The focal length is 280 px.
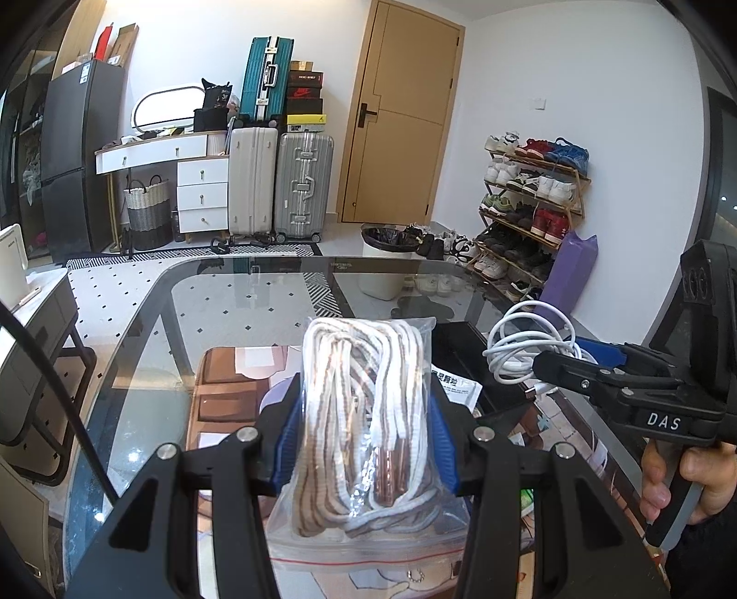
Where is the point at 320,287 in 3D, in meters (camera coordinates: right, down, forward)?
(-0.079, -0.032, 0.480)

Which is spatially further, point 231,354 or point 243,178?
point 243,178

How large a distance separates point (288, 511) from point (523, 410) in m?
0.207

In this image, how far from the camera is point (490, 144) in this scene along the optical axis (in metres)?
1.501

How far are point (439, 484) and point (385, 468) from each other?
0.84 inches

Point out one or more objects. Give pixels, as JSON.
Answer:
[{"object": "glass table", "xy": [138, 391]}]

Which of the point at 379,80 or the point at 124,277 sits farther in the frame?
the point at 379,80

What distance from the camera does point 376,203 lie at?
7.943 ft

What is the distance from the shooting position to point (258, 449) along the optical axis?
6.9 centimetres

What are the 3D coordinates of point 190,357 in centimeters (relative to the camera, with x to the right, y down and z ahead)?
(-20.5, 5.9, 27.9)

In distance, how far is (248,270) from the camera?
49.7 cm

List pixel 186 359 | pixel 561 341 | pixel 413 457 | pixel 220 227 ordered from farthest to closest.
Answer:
pixel 220 227, pixel 186 359, pixel 561 341, pixel 413 457

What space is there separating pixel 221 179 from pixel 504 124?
2.030 metres

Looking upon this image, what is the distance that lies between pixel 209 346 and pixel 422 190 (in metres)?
2.577

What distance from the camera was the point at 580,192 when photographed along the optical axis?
108.6 centimetres

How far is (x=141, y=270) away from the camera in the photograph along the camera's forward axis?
1.250 metres

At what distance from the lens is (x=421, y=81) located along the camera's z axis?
6.089 ft

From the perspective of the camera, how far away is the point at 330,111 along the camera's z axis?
5.990ft
